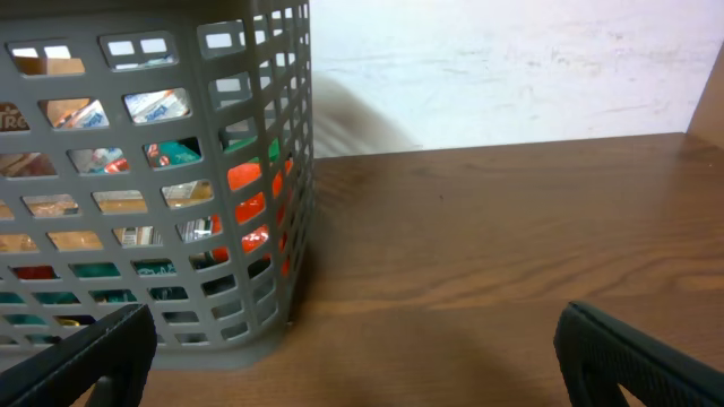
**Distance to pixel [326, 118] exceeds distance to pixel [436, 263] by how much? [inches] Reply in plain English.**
Just about 8.5 inches.

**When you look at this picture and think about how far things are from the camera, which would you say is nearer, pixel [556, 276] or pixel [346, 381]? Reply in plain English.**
Pixel [346, 381], by the look of it.

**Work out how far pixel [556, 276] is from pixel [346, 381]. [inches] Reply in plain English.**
It comes to 8.6 inches.

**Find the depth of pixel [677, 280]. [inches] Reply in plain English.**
Roughly 13.0 inches.

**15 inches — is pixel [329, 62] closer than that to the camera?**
No

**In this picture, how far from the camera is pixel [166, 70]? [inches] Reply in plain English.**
About 6.0 inches.

